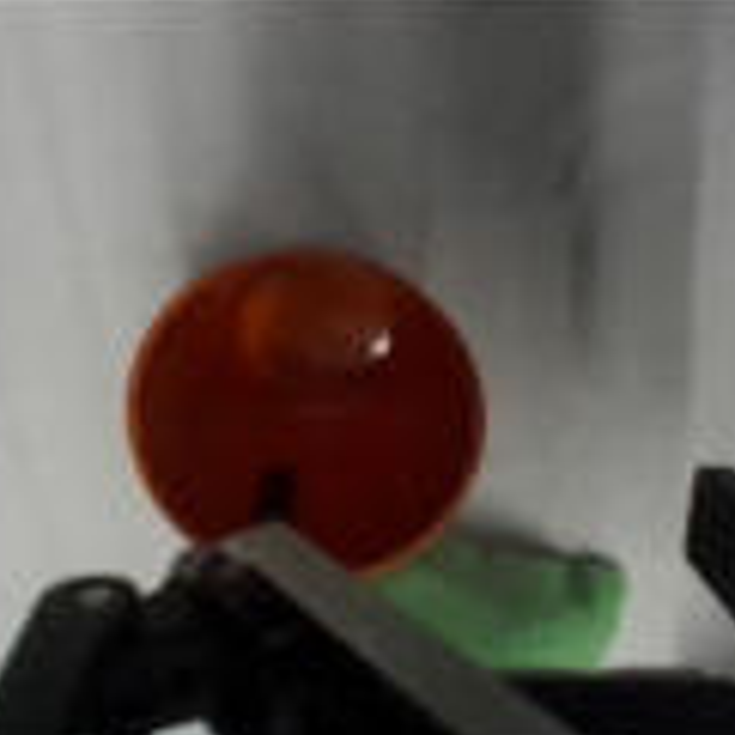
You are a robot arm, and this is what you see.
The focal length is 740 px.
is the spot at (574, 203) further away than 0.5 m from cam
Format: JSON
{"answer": false}
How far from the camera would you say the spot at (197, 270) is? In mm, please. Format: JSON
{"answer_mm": 233}
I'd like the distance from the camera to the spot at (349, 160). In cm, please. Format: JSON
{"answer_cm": 22.4}
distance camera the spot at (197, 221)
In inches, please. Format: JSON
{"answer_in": 9.0}
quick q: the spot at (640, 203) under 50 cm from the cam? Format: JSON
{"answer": true}
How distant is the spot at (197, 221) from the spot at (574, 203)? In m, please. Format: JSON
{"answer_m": 0.116}
